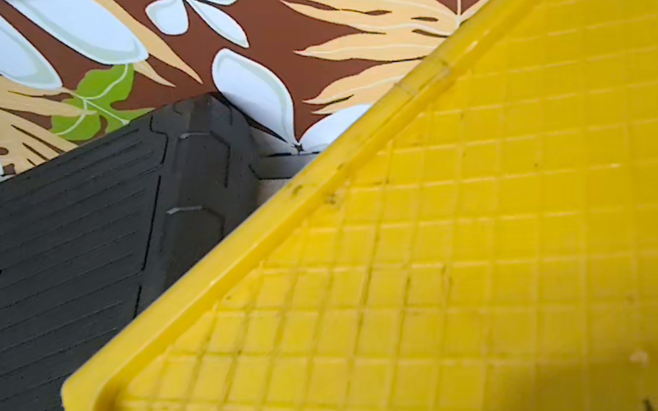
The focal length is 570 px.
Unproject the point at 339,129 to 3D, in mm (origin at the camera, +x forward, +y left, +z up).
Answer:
(498, -13, 61)

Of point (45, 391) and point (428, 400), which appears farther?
point (45, 391)

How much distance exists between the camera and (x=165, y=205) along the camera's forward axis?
0.44 m

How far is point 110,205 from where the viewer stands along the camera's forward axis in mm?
471

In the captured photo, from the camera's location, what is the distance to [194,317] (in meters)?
0.16

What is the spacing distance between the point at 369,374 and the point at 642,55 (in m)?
0.10

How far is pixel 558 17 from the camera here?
0.15 m

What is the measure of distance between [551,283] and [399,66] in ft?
1.01

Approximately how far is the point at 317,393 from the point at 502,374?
0.04 meters

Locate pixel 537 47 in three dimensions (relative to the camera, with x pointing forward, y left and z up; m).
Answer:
(0.151, -0.059, 0.042)

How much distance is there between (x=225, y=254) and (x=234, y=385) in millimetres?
32

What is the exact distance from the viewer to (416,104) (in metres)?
0.16

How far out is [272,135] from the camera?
54.2 cm

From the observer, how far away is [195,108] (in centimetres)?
48.9

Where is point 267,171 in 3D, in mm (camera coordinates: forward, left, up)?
(530, 48, 29)

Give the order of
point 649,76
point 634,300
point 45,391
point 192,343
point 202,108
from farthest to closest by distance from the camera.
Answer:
1. point 202,108
2. point 45,391
3. point 192,343
4. point 649,76
5. point 634,300

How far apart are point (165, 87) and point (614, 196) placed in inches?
18.20

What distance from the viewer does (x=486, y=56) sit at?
158 mm

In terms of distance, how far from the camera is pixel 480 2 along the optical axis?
1.095 ft

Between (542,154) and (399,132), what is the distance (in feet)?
0.13

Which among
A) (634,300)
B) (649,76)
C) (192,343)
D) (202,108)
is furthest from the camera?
(202,108)

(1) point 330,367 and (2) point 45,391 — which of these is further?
(2) point 45,391
